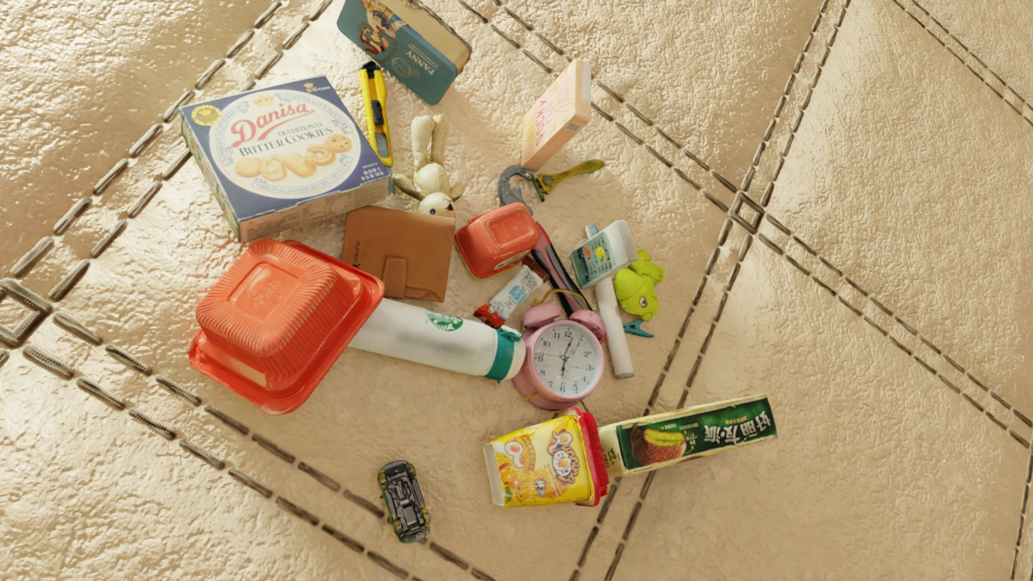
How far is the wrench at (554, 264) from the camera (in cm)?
100.8
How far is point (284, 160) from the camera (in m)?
0.837
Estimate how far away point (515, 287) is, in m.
0.938
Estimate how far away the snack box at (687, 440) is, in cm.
95.5
